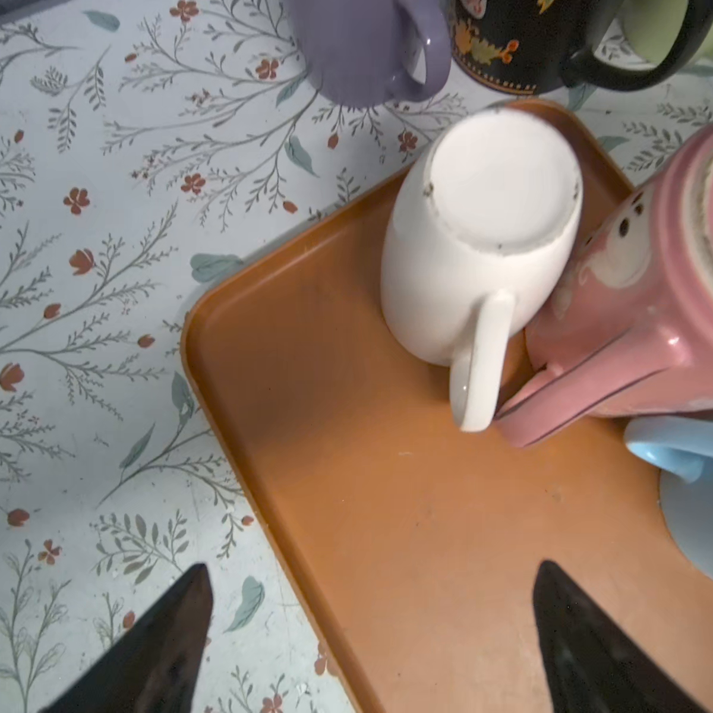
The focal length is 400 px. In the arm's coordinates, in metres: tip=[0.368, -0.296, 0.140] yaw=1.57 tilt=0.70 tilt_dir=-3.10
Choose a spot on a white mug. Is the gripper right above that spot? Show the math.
White mug: at (474, 247)
Going straight down, the gripper lands at: (376, 517)
Error right in the image ≈ 0.034 m
Error up in the image ≈ 0.090 m
Image right, in the arm's axes = (cos(yaw), sin(yaw)) = (cos(1.57), sin(1.57)) = (0.001, 1.000)
Image up, in the arm's axes = (-sin(yaw), cos(yaw)) = (-1.000, 0.001)
Move = error right × image right + error up × image up = 0.034 × (0.001, 1.000) + 0.090 × (-1.000, 0.001) = (-0.090, 0.034) m
Goal = tip + move = (0.368, -0.296) + (-0.090, 0.034) = (0.278, -0.262) m
Length of the move = √((-0.090)² + 0.034²) = 0.096 m
Lined up (within 0.02 m)? 0.096 ≥ 0.02, so no
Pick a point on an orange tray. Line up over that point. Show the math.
Orange tray: at (357, 494)
Going straight down, the gripper lands at: (376, 517)
Error right in the image ≈ -0.010 m
Error up in the image ≈ 0.011 m
Image right, in the arm's axes = (cos(yaw), sin(yaw)) = (cos(1.57), sin(1.57)) = (0.001, 1.000)
Image up, in the arm's axes = (-sin(yaw), cos(yaw)) = (-1.000, 0.001)
Move = error right × image right + error up × image up = -0.010 × (0.001, 1.000) + 0.011 × (-1.000, 0.001) = (-0.011, -0.010) m
Goal = tip + move = (0.368, -0.296) + (-0.011, -0.010) = (0.357, -0.306) m
Length of the move = √((-0.011)² + (-0.010)²) = 0.015 m
Lined up to begin with (within 0.02 m)? 0.015 < 0.02, so yes
